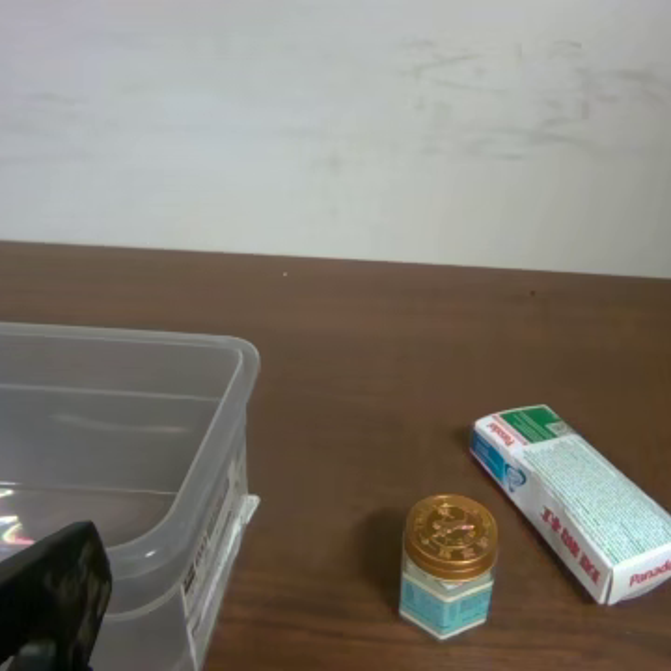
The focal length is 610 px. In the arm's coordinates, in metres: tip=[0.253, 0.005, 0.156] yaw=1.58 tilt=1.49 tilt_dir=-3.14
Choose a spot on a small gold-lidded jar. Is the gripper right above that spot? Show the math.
Small gold-lidded jar: pixel (450, 534)
Going straight down, the gripper lands: below the image
Offset right in the image ≈ 0.027 m
Offset up in the image ≈ 0.112 m
Image right, in the arm's axes = (cos(yaw), sin(yaw)) = (cos(1.58), sin(1.58)) = (-0.009, 1.000)
Image up, in the arm's axes = (-sin(yaw), cos(yaw)) = (-1.000, -0.009)
Move = offset right · image right + offset up · image up = 0.027 · (-0.009, 1.000) + 0.112 · (-1.000, -0.009) = (-0.112, 0.026) m
Goal = tip + move = (0.253, 0.005) + (-0.112, 0.026) = (0.141, 0.031) m
Distance to move = √((-0.112)² + 0.026²) = 0.115 m
Lined up (within 0.02 m)? 0.115 ≥ 0.02, so no
